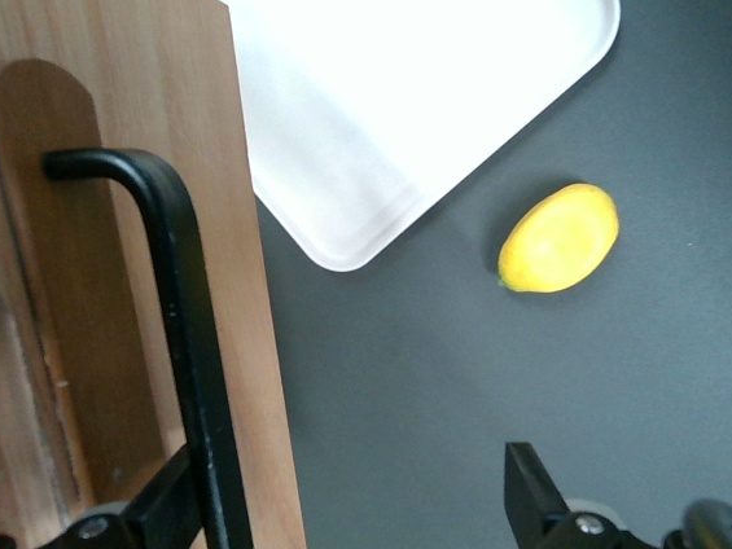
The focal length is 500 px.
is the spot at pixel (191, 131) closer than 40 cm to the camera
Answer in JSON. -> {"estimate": true}
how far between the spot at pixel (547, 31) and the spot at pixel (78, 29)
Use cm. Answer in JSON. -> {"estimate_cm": 27.6}
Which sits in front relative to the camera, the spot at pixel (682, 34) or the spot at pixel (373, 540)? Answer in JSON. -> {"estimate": "spot at pixel (682, 34)"}
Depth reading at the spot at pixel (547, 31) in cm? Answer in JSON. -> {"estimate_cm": 31.4}
